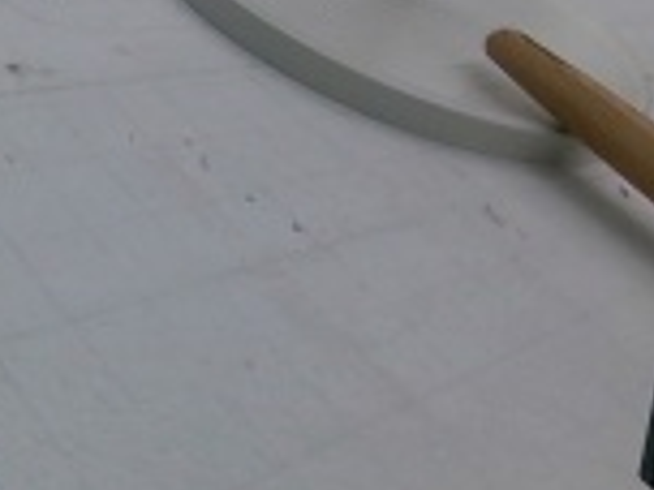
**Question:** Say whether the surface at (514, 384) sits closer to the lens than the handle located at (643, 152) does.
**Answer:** Yes

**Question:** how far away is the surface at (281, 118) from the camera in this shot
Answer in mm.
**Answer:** From the lens, the surface at (281, 118) is about 287 mm away.

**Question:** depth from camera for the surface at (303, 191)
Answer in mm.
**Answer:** The z-distance from the camera to the surface at (303, 191) is 258 mm.

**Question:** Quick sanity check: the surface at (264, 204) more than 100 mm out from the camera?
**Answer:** Yes

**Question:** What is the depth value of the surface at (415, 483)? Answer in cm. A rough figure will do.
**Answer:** The range from the camera to the surface at (415, 483) is 19 cm.

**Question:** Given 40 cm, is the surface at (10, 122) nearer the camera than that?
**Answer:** Yes

